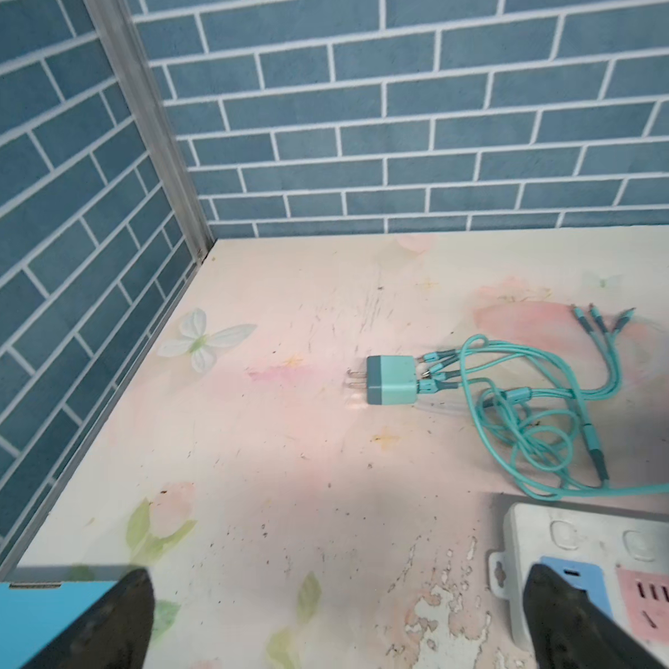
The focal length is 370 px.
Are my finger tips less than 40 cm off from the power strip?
yes
